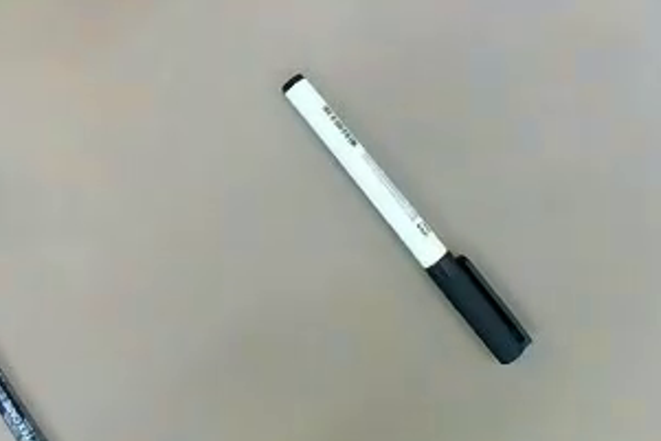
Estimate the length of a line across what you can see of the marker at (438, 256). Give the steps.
Real size ≈ 13.7 cm
Opposite edges: (291, 79), (520, 354)
Size in the image = sqrt((520 - 291)^2 + (354 - 79)^2) = 358 px
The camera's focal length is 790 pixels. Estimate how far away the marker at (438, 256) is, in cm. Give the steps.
Distance = focal length * real size / size in the image = 790 * 13.7 / 358 = 30.2 cm
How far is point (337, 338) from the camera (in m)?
0.316
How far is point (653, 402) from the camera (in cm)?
31.0
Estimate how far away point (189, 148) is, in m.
0.305
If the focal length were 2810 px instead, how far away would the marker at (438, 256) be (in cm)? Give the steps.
Distance = focal length * real size / size in the image = 2810 * 13.7 / 358 = 107.5 cm
